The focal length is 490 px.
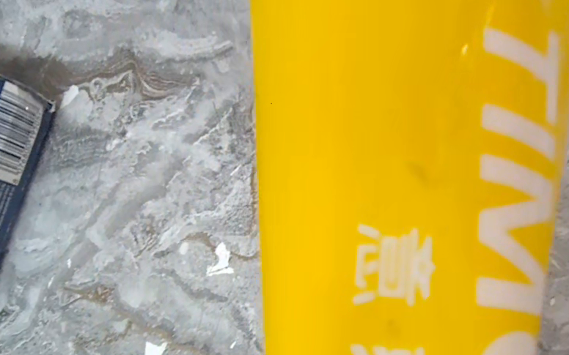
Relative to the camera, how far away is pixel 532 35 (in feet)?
0.205

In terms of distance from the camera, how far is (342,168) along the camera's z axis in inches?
2.44

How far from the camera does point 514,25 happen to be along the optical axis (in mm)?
62

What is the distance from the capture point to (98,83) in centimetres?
26.3

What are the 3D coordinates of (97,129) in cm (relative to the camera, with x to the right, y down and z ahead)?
(-8.5, -1.9, 25.5)

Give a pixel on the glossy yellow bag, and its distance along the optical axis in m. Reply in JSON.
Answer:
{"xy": [385, 146], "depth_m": 0.061}

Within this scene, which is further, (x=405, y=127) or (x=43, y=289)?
(x=43, y=289)

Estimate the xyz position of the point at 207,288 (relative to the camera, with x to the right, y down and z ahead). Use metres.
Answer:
(-0.031, 0.044, 0.211)

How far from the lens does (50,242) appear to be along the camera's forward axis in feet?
0.812

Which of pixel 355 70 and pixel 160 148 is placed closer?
pixel 355 70

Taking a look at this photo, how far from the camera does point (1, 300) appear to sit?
0.817 feet

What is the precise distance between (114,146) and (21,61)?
0.255 ft

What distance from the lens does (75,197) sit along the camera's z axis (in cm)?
24.9

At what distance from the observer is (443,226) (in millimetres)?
58

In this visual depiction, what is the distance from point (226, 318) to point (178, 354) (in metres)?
0.025

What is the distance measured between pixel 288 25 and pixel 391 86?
1.7cm

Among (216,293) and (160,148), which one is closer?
(216,293)

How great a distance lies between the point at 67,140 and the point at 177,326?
0.106 meters
